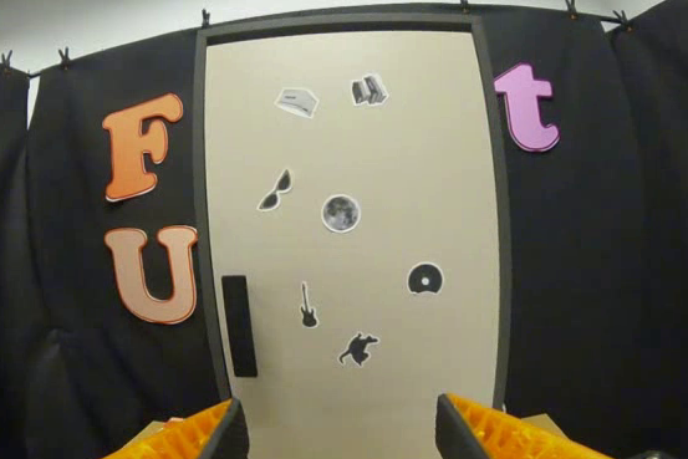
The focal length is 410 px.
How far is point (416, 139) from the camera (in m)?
0.440
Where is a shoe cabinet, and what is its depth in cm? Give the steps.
Position in the image: (350, 269)
Opposite edges: (214, 278), (501, 258)
Apparent size = √((501 − 214)² + (278 − 258)²) = 288 px
Real size ≈ 33.4 cm
Depth = focal length × real size / apparent size = 410 × 33.4 / 288 = 47.5 cm
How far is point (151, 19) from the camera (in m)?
1.051
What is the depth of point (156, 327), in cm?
96.4
